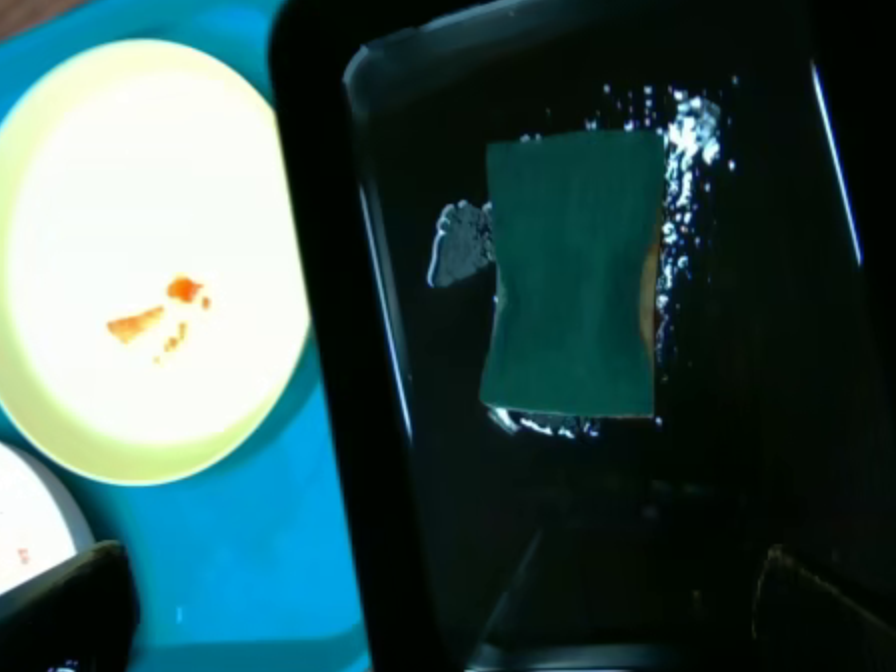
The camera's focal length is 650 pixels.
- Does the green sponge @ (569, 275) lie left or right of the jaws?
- Right for the green sponge @ (569, 275).
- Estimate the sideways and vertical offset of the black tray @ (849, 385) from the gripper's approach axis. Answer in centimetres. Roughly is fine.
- The gripper should go 13 centimetres right and 3 centimetres down.
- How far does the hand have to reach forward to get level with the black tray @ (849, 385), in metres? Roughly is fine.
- I'd say 0.11 metres.
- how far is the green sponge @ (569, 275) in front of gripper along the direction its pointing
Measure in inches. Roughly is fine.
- Looks like 5 inches.
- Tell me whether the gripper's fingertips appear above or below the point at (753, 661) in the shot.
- In the shot, the gripper's fingertips are above the point at (753, 661).
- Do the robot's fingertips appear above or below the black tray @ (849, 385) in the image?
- The robot's fingertips appear below the black tray @ (849, 385) in the image.
